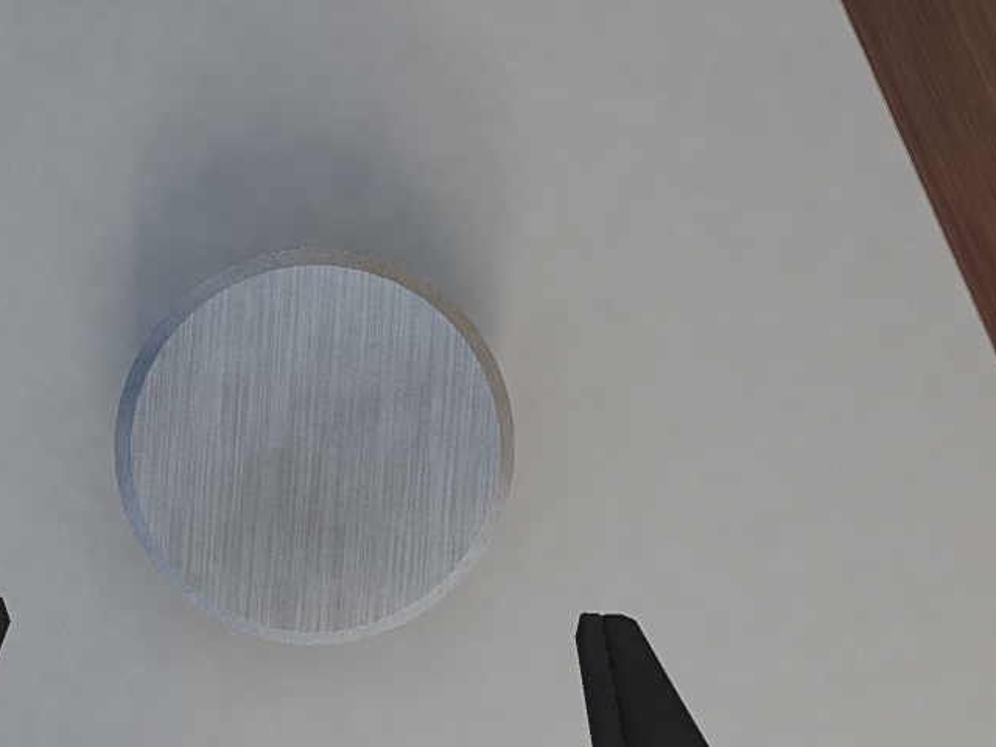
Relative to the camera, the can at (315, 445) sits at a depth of 20.9cm.
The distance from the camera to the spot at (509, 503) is 24.9cm.
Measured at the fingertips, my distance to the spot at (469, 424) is 10.2cm.
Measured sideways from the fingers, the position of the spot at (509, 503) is 3.9cm to the right.
